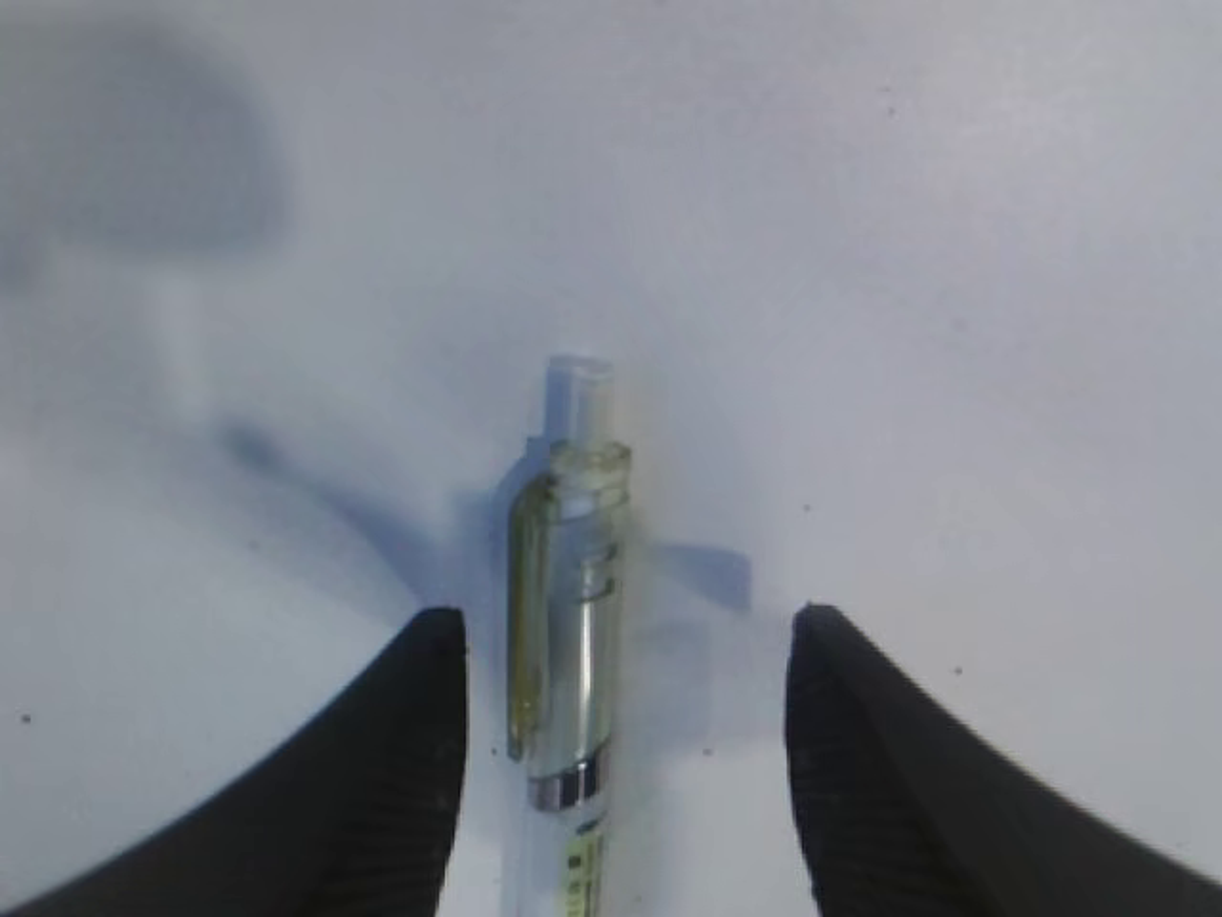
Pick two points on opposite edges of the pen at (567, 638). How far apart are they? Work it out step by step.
True size ≈ 1.5 cm
Endpoints: (509, 635), (617, 641)
Size in the image = √((617 − 509)² + (641 − 635)²) = 108 px
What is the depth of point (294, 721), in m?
0.136
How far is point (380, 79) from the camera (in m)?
0.110
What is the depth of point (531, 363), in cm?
12.1
